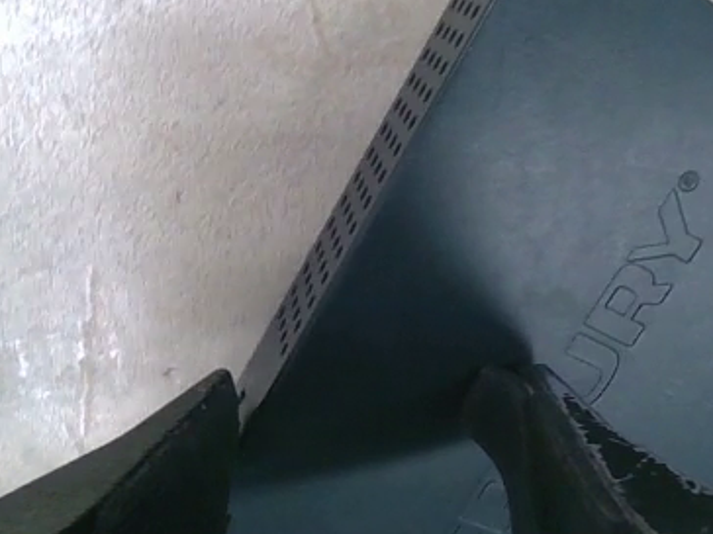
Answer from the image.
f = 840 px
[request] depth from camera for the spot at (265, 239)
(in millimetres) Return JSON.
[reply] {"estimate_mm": 160}
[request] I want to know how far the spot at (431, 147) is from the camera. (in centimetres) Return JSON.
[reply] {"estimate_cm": 13.0}
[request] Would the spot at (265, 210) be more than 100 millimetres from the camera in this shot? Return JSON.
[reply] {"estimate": true}
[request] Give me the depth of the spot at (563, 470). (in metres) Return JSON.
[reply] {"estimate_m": 0.094}
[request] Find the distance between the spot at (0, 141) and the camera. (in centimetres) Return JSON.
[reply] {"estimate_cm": 14.9}
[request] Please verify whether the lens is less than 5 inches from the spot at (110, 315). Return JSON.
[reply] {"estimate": false}
